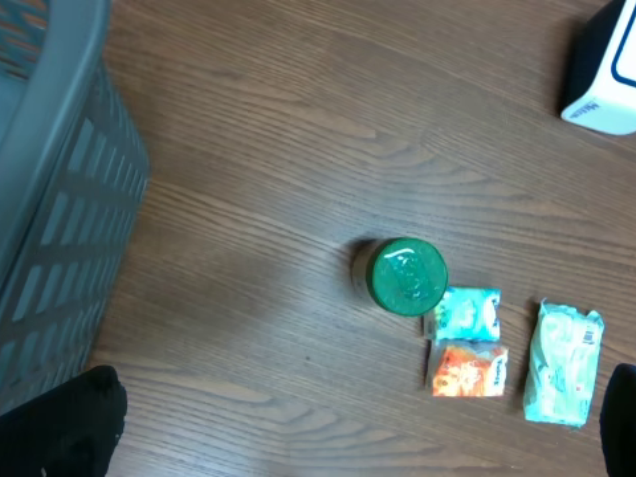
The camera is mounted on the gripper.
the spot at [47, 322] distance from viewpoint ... 237 millimetres
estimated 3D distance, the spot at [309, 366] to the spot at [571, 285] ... 299 millimetres
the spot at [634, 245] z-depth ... 472 millimetres
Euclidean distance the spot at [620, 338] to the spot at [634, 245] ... 106 millimetres
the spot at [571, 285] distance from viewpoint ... 461 millimetres
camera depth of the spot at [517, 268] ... 454 millimetres
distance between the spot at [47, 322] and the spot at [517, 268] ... 422 millimetres
